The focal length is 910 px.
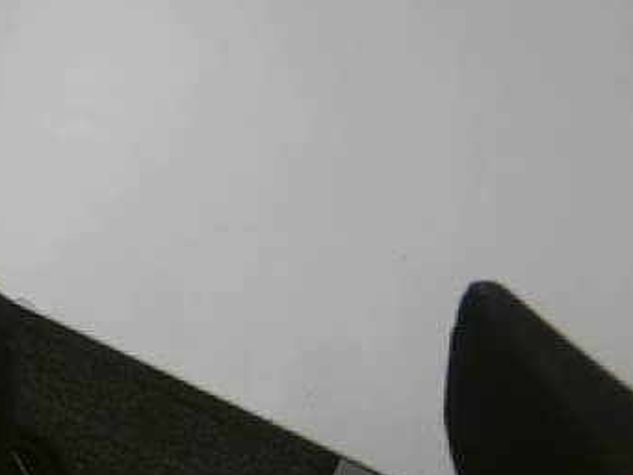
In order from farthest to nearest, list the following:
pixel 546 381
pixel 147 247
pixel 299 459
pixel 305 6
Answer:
pixel 299 459 → pixel 305 6 → pixel 147 247 → pixel 546 381

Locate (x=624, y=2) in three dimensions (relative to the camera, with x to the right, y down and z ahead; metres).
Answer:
(0.115, -0.088, 0.348)

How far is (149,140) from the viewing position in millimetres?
311

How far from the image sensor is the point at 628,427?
0.09m

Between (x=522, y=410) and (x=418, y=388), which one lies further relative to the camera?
(x=418, y=388)

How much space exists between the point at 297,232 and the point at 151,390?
70.9 centimetres

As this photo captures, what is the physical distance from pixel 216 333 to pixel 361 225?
0.06 m

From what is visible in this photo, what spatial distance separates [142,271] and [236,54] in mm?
85

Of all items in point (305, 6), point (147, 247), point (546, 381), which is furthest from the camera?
point (305, 6)

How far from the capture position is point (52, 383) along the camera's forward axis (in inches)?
38.17

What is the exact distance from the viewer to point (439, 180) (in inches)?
12.71

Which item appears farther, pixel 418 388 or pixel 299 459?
pixel 299 459

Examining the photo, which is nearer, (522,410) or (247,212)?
(522,410)

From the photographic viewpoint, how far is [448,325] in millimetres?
313

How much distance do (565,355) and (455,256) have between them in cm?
21.7

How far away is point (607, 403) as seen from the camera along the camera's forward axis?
9.3 cm

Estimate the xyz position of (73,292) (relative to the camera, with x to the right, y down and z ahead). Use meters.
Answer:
(-0.080, 0.018, 0.297)

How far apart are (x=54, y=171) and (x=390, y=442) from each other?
0.469 ft

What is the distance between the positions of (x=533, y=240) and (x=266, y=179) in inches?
3.73

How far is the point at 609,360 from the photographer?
31.8 cm

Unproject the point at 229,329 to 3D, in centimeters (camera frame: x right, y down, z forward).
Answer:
(-2.9, 3.0, 30.2)

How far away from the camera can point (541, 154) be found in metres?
0.33

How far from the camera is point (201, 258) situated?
0.30 m
